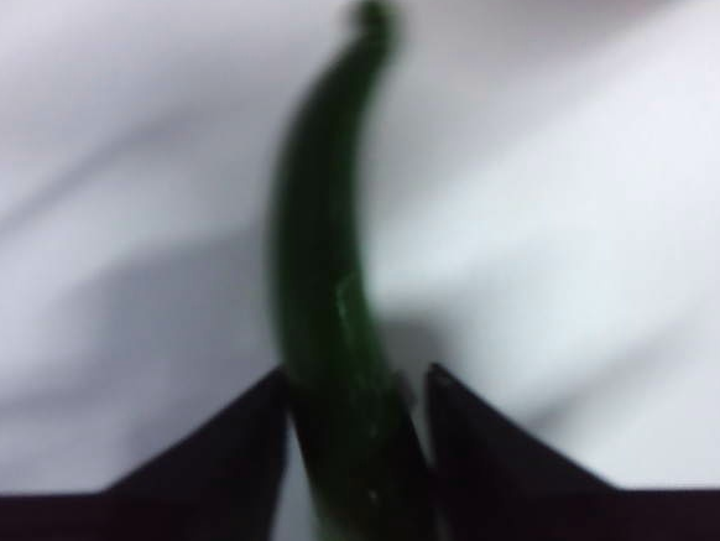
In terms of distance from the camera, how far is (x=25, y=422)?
132mm

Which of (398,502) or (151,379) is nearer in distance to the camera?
(398,502)

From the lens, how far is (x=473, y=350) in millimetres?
142

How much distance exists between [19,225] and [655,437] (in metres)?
0.167

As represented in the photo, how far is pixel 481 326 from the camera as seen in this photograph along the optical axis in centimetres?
14.2

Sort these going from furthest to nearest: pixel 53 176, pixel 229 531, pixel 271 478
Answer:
1. pixel 53 176
2. pixel 271 478
3. pixel 229 531

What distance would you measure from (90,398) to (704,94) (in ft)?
0.565

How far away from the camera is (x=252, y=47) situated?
136mm

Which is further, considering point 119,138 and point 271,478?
point 119,138

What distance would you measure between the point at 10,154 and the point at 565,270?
13.8 cm

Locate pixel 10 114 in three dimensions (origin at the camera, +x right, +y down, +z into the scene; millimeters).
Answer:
(-82, -36, 132)

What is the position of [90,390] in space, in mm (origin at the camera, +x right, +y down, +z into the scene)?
(-64, 28, 133)

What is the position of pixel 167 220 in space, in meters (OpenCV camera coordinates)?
(-0.046, -0.012, 0.135)

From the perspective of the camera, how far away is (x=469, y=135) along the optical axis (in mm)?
141

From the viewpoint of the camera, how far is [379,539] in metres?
0.112

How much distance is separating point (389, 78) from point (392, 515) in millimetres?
99

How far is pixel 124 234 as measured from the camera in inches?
5.28

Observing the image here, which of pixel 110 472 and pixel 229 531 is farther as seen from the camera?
pixel 110 472

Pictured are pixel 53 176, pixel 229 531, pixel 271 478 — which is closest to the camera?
pixel 229 531

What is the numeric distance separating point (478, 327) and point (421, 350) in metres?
0.016

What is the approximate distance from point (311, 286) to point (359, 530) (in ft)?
0.165

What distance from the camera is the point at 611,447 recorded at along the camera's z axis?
14.6 centimetres

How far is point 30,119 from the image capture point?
0.132m
